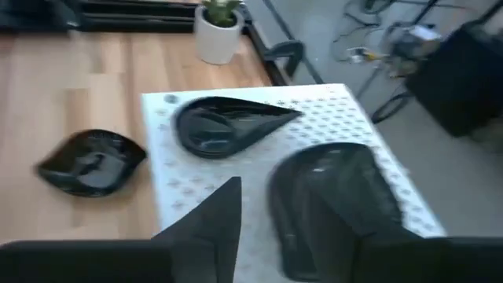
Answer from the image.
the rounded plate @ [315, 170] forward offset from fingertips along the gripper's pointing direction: 6.5 cm
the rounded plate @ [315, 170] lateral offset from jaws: 3.6 cm right
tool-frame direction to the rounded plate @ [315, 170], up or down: down
